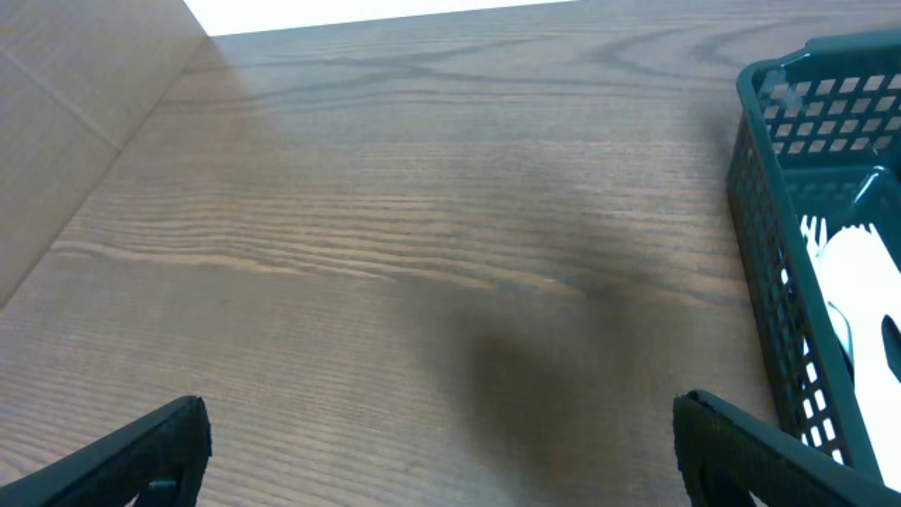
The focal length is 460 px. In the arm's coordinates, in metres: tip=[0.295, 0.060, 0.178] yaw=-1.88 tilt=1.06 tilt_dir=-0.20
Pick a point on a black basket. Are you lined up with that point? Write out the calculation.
Black basket: at (821, 103)
Where the gripper would land, going straight down: (518, 505)
Error right in the image: about 0.204 m
Error up in the image: about 0.205 m
Image right, in the arm's axes = (cos(yaw), sin(yaw)) = (cos(-1.88), sin(-1.88)) = (-0.304, -0.953)
Image up, in the arm's axes = (-sin(yaw), cos(yaw)) = (0.953, -0.304)
Move = error right * image right + error up * image up = 0.204 * (-0.304, -0.953) + 0.205 * (0.953, -0.304) = (0.133, -0.257) m
Target = tip + move = (0.295, 0.060) + (0.133, -0.257) = (0.428, -0.197) m
Length of the move = sqrt(0.133^2 + (-0.257)^2) = 0.289 m
Lined up (within 0.02 m)? 0.289 >= 0.02, so no
